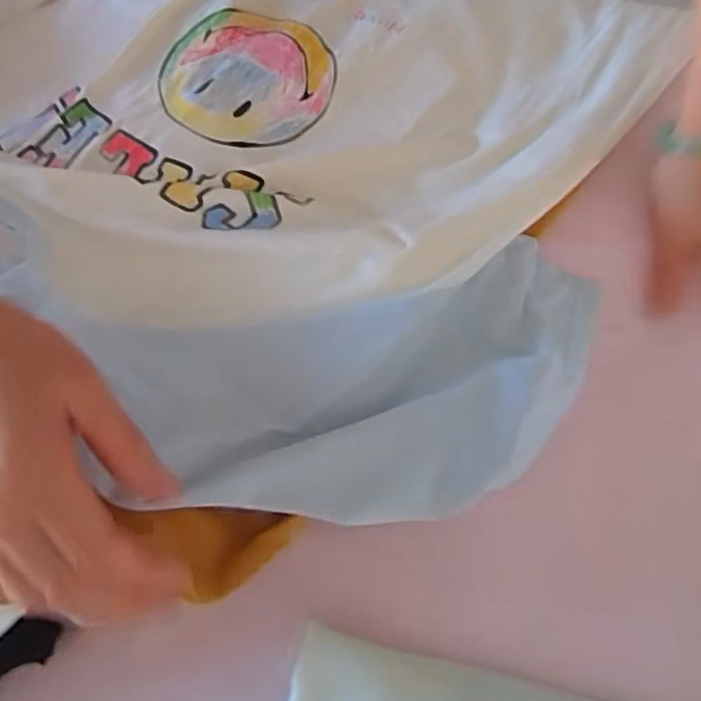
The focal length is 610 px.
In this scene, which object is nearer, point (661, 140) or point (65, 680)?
point (65, 680)

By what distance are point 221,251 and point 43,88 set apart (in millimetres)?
209

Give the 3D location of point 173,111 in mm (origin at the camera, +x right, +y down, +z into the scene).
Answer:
(-127, -172, 410)

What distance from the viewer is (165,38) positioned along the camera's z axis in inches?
17.01

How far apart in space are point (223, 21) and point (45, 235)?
0.727 ft

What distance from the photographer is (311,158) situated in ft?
1.334

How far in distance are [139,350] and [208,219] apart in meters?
0.100

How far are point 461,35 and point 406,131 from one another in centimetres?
10.5

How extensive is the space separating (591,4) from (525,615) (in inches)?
18.04

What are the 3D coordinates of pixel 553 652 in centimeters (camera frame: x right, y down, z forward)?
(10.2, 14.9, 33.8)

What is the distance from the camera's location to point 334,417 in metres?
0.336

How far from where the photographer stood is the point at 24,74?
0.437 meters

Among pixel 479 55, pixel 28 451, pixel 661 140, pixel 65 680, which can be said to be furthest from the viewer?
pixel 479 55

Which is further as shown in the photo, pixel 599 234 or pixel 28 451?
pixel 599 234

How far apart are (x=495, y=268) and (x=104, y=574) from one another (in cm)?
27.1

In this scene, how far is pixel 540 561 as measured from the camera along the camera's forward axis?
0.355 m

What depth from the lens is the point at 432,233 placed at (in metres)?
0.368

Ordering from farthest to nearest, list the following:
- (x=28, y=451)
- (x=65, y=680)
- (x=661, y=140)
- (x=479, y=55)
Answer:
1. (x=479, y=55)
2. (x=661, y=140)
3. (x=65, y=680)
4. (x=28, y=451)

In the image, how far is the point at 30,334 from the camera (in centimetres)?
24.9

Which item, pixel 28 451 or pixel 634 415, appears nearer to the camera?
pixel 28 451

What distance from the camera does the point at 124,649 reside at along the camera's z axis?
1.113 ft

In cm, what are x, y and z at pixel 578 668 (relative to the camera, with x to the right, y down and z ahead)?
(11.3, 15.5, 33.5)

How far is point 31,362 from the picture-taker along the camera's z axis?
24.2 cm
